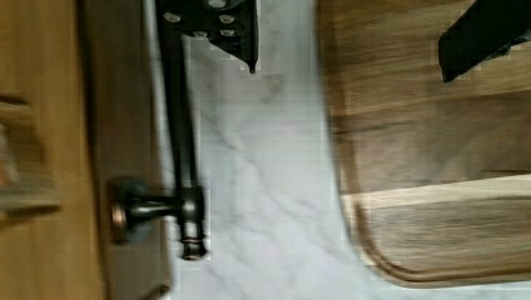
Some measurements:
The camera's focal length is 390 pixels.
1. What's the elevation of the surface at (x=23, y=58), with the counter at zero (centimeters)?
It's 12.7 centimeters up.
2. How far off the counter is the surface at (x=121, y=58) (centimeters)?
Its height is 6.8 centimeters.
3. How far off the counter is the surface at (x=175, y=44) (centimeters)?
It's 8.4 centimeters up.
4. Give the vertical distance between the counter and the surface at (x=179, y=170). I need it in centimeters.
It's 8.4 centimeters up.
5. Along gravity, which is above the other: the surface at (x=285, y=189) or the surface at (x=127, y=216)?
The surface at (x=127, y=216) is higher.
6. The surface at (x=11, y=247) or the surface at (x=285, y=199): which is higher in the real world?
It's the surface at (x=11, y=247).
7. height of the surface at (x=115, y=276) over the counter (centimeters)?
Its height is 11.1 centimeters.
